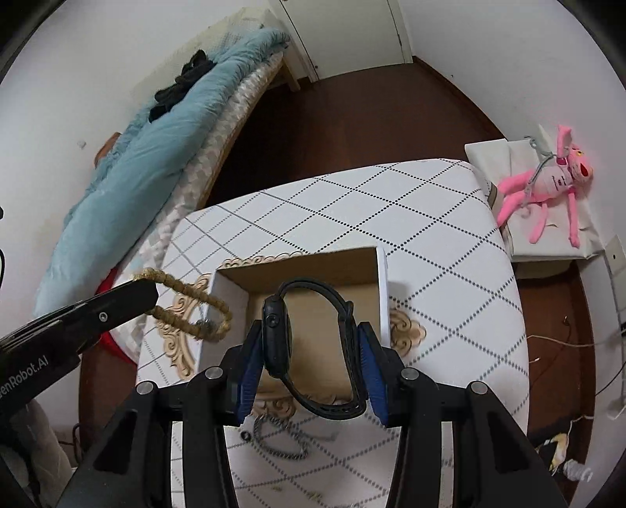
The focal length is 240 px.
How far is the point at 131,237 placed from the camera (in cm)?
42.9

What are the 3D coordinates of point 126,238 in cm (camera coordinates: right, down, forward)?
(-41.1, -6.0, 41.7)

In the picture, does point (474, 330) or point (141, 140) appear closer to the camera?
point (474, 330)

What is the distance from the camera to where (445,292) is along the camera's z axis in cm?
22.0

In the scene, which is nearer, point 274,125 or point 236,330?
point 236,330

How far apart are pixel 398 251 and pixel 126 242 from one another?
21.13 inches

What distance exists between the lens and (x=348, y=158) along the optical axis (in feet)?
3.35

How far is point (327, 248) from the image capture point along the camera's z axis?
0.968 feet

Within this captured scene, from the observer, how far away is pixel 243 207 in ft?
1.29

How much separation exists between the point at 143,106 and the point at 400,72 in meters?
2.05

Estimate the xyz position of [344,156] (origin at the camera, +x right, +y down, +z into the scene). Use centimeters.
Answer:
(15.5, -50.6, 103.4)

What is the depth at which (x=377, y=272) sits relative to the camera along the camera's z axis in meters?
0.23

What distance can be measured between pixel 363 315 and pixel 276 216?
19.9cm

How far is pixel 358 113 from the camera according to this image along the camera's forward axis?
1.18 meters

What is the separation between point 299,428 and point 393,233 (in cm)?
24.3

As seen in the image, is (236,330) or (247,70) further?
(247,70)

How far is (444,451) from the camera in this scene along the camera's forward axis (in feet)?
0.49

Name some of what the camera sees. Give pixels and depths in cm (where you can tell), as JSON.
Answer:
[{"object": "silver chain", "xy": [282, 441]}, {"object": "black wristwatch", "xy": [313, 347], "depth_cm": 24.3}, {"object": "open cardboard box", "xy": [381, 288], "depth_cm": 17.6}]
